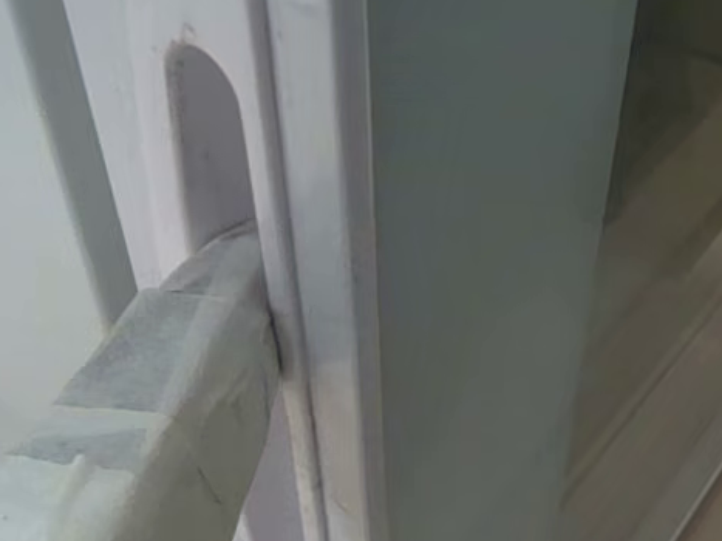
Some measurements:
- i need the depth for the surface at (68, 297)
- 6.3 in
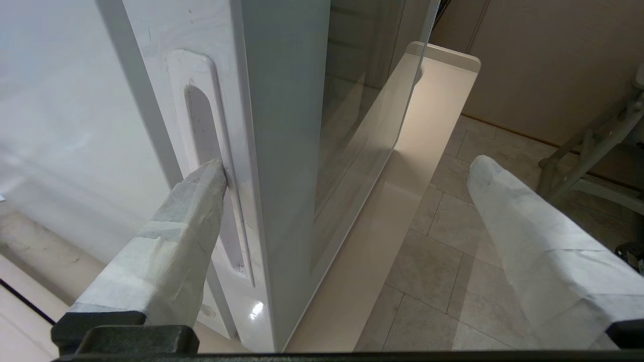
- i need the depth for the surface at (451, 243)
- 60.4 in
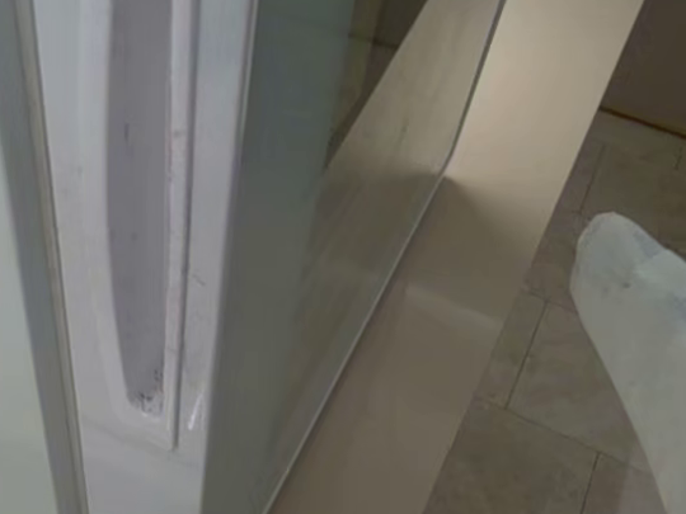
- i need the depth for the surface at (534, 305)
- 70.6 in
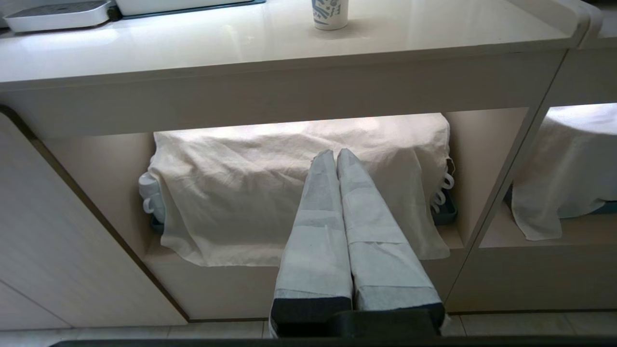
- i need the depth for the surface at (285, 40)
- 18.5 in
